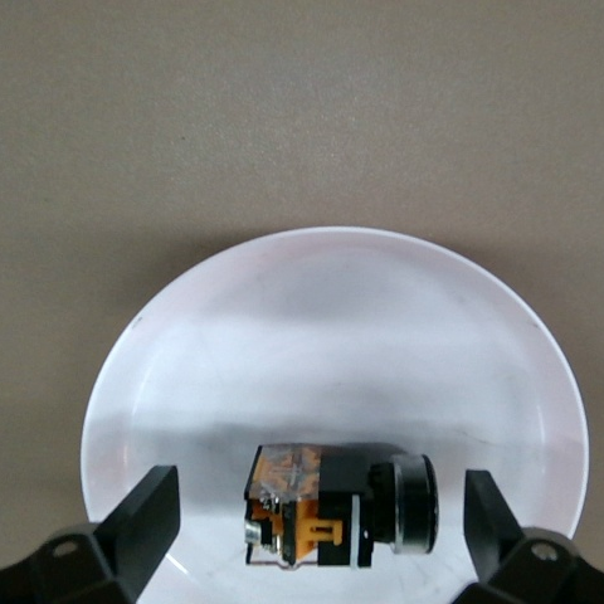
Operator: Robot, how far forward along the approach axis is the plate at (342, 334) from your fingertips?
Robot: approximately 26 millimetres
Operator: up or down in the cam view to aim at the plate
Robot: up
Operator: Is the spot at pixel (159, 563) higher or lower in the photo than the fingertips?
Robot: lower
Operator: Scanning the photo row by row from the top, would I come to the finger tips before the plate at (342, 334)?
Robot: no
